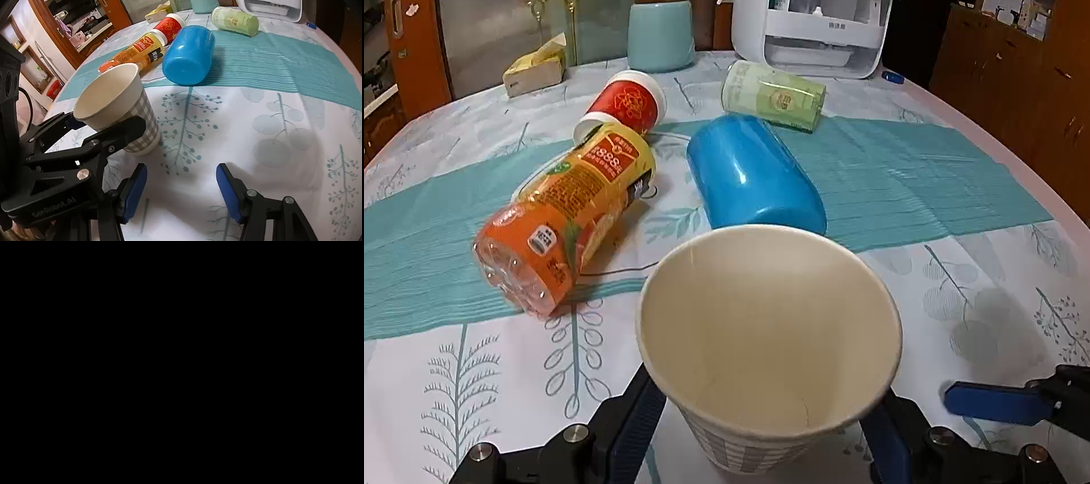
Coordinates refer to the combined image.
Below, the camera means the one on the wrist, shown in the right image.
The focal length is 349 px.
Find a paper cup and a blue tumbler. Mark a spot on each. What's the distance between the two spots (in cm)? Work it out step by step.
Paper cup: pixel (769, 335), depth ≈ 13.4 cm
Blue tumbler: pixel (753, 176), depth ≈ 19.1 cm
Gap in the image plane ≈ 8.0 cm
Depth gap = 19.1 - 13.4 = 5.7 cm
Straight-line distance = sqrt(gap in the image plane^2 + depth gap^2) = sqrt(8.0^2 + 5.7^2) = 9.8 cm
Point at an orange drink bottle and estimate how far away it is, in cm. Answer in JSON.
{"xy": [569, 216], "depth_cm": 16.1}
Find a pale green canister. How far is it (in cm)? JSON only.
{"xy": [773, 95], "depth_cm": 32.1}
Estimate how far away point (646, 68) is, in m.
0.467
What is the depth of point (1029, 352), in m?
0.189
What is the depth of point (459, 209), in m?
0.230
